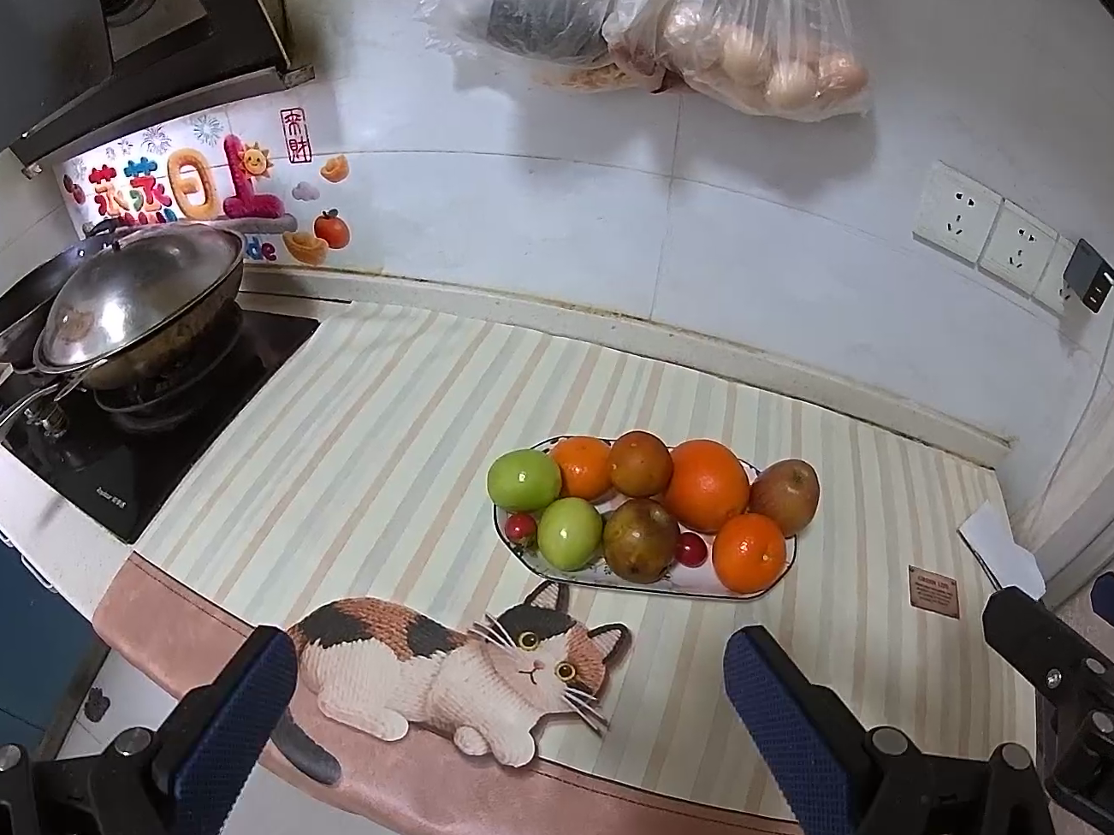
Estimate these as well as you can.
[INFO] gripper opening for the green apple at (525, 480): 6.0cm
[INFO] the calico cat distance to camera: 38.7cm
